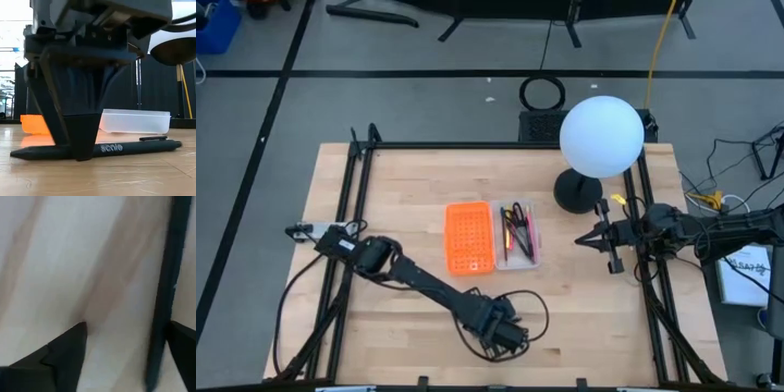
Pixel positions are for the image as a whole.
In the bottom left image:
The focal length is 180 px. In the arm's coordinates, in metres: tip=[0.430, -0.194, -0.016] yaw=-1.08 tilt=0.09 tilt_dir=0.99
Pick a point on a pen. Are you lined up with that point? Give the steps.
Pen: at (165, 299)
Where the gripper would land: (125, 326)
Error right in the image ≈ 0.017 m
Error up in the image ≈ 0.025 m
Image right, in the arm's axes = (cos(yaw), sin(yaw)) = (cos(-1.08), sin(-1.08)) = (0.471, -0.882)
Image up, in the arm's axes = (-sin(yaw), cos(yaw)) = (0.882, 0.471)
Move = error right · image right + error up · image up = 0.017 · (0.471, -0.882) + 0.025 · (0.882, 0.471) = (0.030, -0.003) m
New position = tip + move = (0.430, -0.194) + (0.030, -0.003) = (0.460, -0.197) m
Length of the move = √(0.030² + (-0.003)²) = 0.030 m
Lined up (within 0.02 m)? 0.030 ≥ 0.02, so no
